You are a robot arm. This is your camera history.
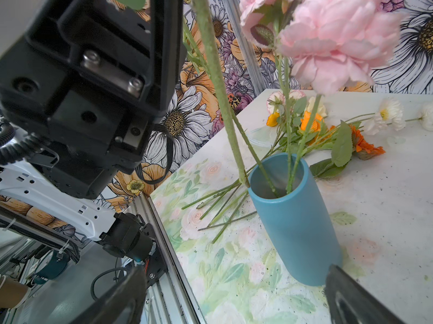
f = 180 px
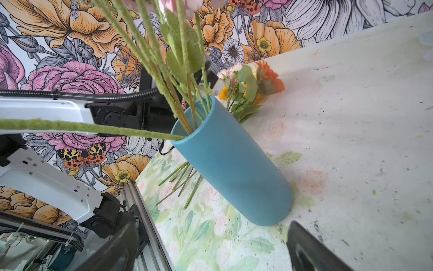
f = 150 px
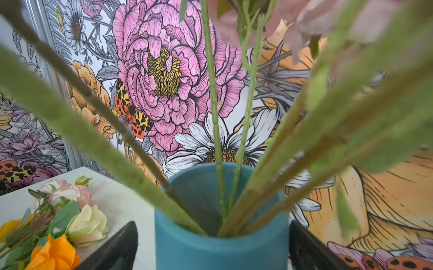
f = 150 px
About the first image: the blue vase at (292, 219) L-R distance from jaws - Right 6.2 cm
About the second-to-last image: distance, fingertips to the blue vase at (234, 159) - 8.9 cm
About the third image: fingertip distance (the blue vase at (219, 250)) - 4.4 cm
